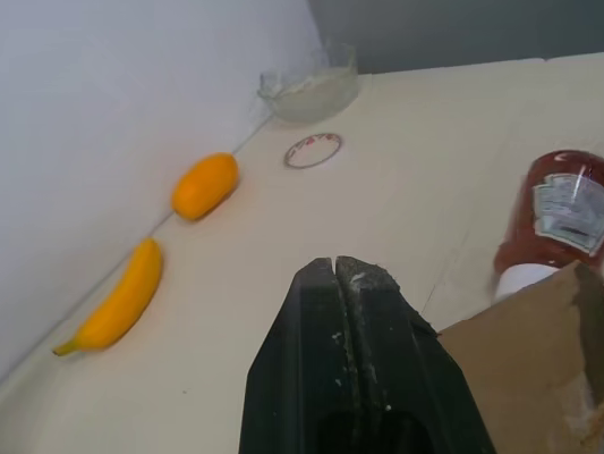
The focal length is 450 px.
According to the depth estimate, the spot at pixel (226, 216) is 599 millimetres from the camera.
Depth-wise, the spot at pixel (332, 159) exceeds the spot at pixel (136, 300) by 105 millimetres.
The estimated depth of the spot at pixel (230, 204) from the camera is 616 millimetres.
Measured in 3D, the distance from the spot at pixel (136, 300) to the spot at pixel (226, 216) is 161 millimetres.
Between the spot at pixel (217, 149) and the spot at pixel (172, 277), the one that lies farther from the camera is the spot at pixel (217, 149).
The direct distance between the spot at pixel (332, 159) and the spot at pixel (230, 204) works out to 150 millimetres.
